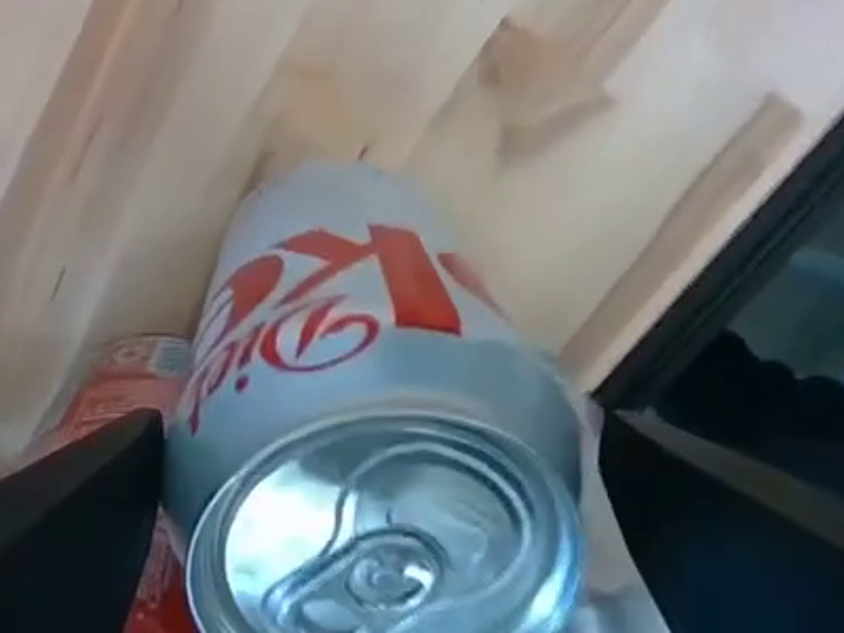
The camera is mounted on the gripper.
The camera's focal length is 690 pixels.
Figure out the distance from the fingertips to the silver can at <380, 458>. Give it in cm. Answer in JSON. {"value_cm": 2.2}
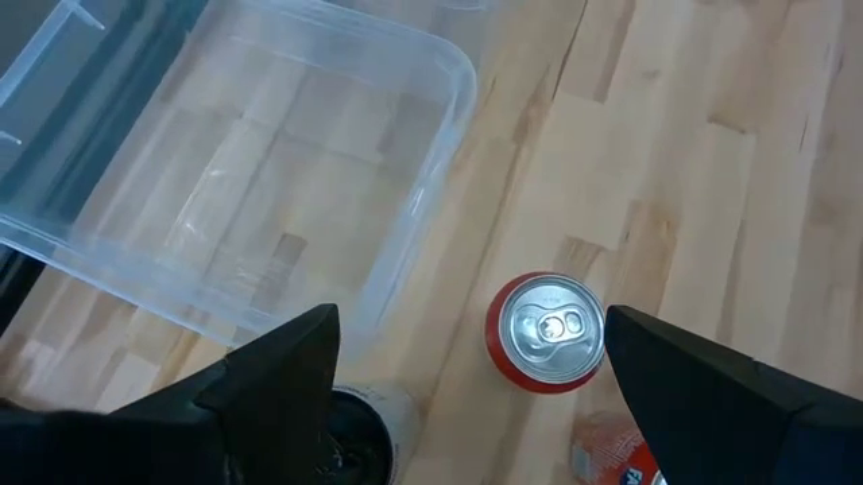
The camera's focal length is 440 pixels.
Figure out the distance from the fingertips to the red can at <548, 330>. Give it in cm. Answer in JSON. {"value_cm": 12.3}
